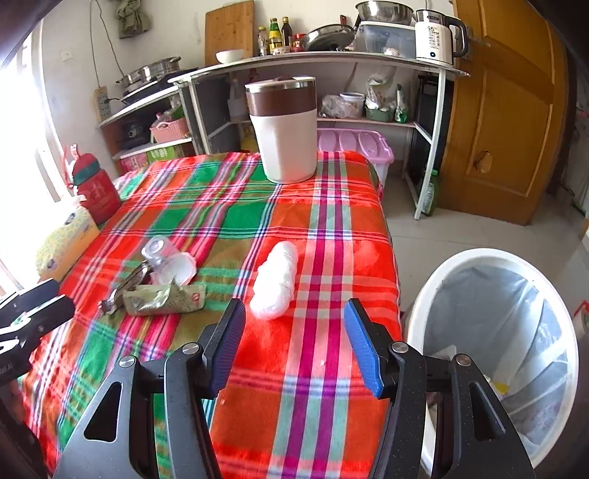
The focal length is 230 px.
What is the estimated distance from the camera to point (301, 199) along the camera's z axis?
0.260 meters

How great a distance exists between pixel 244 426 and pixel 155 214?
0.288 meters

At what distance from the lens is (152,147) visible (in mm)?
935

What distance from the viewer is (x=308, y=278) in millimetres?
182

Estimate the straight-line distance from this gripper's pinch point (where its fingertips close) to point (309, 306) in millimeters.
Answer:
38

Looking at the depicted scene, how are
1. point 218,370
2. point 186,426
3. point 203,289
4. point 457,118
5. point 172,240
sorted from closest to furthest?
point 186,426, point 218,370, point 203,289, point 172,240, point 457,118

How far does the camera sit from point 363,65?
855 millimetres

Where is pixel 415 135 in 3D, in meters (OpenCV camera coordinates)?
(0.647, -0.598, 0.967)

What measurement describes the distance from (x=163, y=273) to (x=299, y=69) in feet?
3.917

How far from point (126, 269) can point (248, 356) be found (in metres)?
0.182

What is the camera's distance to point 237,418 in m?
0.111

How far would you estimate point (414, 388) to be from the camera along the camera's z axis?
0.053 m

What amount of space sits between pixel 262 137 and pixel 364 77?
1082mm

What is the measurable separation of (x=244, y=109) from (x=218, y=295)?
45.48 inches

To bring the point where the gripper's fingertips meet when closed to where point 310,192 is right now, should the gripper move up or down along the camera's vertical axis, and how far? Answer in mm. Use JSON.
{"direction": "up", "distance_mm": 104}

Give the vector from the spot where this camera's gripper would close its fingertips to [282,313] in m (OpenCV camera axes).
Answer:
(-0.008, 0.007, 0.017)

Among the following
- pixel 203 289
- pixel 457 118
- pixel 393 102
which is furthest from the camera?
pixel 393 102

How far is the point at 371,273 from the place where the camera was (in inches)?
7.04

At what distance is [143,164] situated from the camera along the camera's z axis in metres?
1.060

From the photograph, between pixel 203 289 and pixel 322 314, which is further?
pixel 203 289

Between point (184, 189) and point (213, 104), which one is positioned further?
point (213, 104)

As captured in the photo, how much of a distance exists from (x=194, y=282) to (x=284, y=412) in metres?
0.133

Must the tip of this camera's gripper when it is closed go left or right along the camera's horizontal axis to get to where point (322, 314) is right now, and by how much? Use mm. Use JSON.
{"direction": "right", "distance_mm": 20}

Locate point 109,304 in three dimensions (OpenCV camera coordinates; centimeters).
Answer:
(-18.2, 5.6, 16.5)

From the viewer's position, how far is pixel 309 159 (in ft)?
0.908

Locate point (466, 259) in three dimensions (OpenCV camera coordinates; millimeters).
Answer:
(171, 12, 174)

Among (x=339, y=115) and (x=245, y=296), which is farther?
(x=339, y=115)
